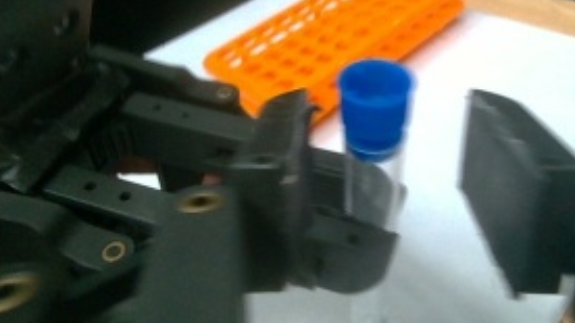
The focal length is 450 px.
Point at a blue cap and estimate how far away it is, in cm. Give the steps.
Pixel: (376, 82)
Opposite edges: (375, 59), (375, 159)
Apparent size = 159 - 59 = 100 px
Physical size ≈ 2.2 cm
Depth = focal length · physical size / apparent size = 450 · 2.2 / 100 = 9.9 cm
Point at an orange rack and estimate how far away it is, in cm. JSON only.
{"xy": [369, 17], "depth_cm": 41.1}
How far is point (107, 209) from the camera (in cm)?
11.1
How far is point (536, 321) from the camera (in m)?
0.23
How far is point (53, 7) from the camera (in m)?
0.11
